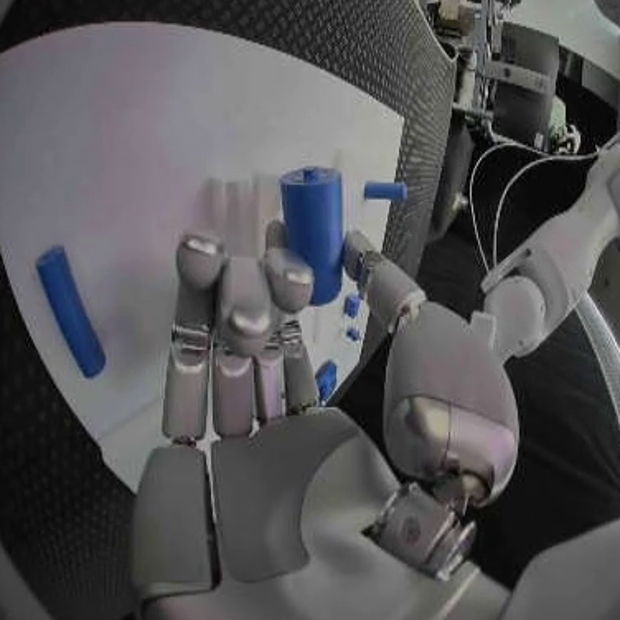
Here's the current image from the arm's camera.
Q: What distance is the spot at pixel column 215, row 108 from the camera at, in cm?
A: 9.0 cm
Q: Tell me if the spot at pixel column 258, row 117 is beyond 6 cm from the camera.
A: yes
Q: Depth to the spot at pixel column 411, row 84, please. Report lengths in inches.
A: 9.0 in
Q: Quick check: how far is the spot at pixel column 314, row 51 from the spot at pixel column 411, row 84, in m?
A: 0.216 m
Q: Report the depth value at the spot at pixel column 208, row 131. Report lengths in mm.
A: 94 mm
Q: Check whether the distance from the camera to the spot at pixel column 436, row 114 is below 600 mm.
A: yes
